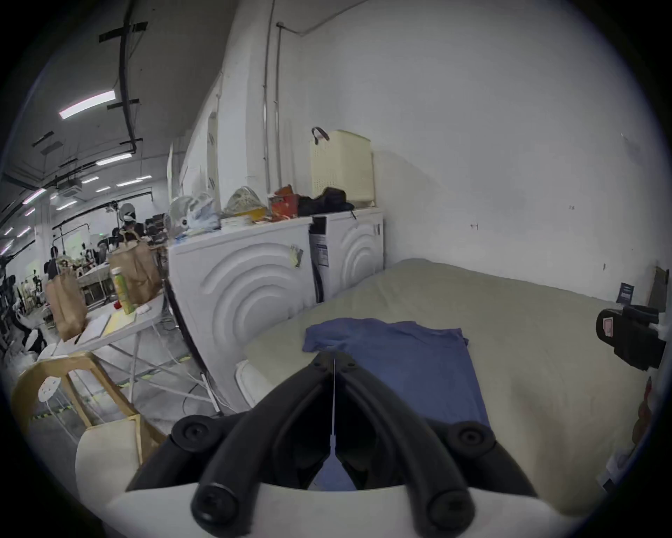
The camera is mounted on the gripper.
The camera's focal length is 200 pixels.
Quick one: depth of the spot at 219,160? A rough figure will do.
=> About 1697 millimetres
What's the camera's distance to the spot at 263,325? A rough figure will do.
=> About 692 millimetres
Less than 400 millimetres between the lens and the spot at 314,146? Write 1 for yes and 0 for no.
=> 0
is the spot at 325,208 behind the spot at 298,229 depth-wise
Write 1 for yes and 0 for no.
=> 1
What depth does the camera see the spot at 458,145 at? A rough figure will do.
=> About 885 millimetres
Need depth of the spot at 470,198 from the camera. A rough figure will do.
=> About 946 millimetres
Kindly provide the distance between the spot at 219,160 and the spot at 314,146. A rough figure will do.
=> About 1356 millimetres
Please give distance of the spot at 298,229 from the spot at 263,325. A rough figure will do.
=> About 393 millimetres
